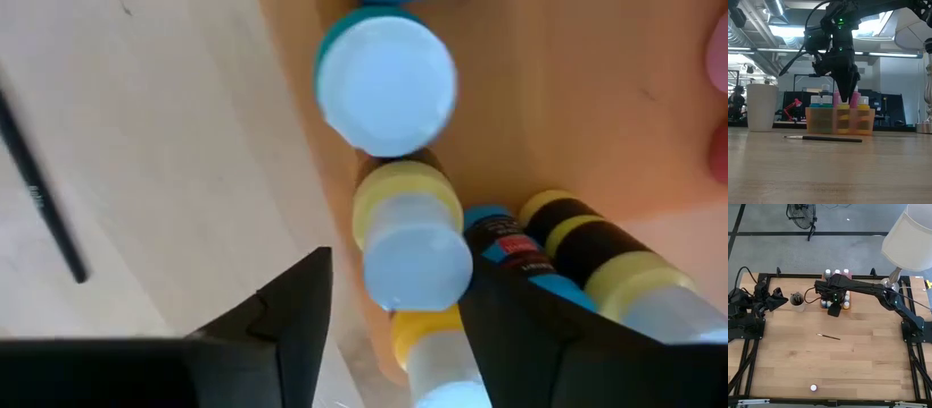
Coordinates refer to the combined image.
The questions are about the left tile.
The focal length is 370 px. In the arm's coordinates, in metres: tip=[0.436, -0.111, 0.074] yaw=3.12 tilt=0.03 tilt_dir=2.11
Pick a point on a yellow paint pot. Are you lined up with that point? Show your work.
Yellow paint pot: at (412, 245)
Where the gripper would land: (397, 263)
Gap right in the picture ≈ 0.001 m
Gap up in the picture ≈ 0.016 m
Picture right, in the arm's axes = (cos(yaw), sin(yaw)) = (cos(3.12), sin(3.12)) = (-1.000, 0.022)
Picture up, in the arm's axes = (-sin(yaw), cos(yaw)) = (-0.022, -1.000)
Move = gap right × picture right + gap up × picture up = 0.001 × (-1.000, 0.022) + 0.016 × (-0.022, -1.000) = (-0.001, -0.016) m
Target = tip + move = (0.436, -0.111) + (-0.001, -0.016) = (0.435, -0.127) m
Length of the move = √((-0.001)² + (-0.016)²) = 0.016 m
Lined up (within 0.02 m)? 0.016 < 0.02, so yes
